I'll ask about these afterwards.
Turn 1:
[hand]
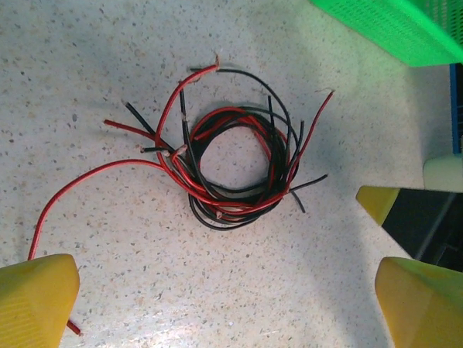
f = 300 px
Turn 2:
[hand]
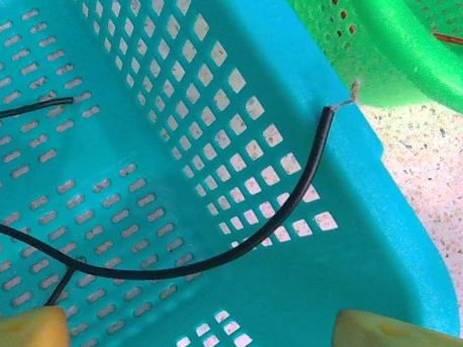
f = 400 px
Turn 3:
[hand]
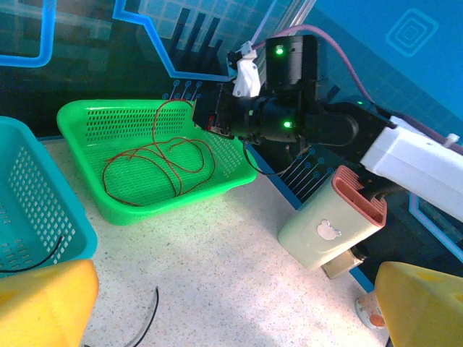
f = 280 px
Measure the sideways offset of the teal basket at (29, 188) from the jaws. 302mm left.
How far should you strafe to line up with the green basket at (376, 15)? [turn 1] 179mm right.
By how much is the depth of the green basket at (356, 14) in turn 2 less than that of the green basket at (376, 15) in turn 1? 221mm.
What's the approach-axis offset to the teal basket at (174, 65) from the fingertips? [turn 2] Approx. 90mm.
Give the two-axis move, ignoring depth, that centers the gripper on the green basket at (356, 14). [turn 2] 54mm right / 64mm up.
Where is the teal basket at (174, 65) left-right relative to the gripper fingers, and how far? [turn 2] 11mm left.
